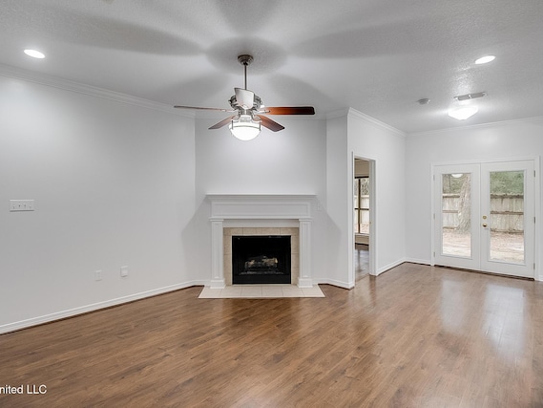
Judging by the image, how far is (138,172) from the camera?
4069 millimetres

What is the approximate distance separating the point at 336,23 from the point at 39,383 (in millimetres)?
3602

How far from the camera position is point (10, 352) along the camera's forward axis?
2.71m

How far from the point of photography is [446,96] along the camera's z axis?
3953 millimetres

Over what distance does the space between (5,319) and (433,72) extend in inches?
206

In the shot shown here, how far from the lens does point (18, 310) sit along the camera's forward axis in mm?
3144

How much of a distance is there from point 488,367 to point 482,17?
2788 millimetres

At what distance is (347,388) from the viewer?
2.23 metres

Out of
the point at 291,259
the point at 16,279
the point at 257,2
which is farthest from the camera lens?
the point at 291,259

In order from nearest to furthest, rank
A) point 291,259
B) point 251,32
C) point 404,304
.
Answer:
point 251,32
point 404,304
point 291,259

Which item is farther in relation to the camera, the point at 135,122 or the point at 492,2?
the point at 135,122

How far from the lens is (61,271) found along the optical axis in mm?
3425

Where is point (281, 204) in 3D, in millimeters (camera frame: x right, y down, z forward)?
(148, 16, 4670)

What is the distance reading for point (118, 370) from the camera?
8.02 feet

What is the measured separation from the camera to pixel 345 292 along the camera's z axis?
442cm

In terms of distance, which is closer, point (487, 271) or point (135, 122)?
point (135, 122)

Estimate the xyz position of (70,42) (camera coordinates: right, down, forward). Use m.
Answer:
(-1.74, -1.39, 2.54)

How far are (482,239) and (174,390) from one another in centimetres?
574

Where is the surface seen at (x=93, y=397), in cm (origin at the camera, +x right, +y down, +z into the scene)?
(-127, 138, 210)

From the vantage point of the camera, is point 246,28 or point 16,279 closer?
point 246,28

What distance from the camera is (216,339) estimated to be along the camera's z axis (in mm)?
2970

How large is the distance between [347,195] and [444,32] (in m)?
2.54

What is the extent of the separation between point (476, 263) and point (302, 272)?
348 centimetres
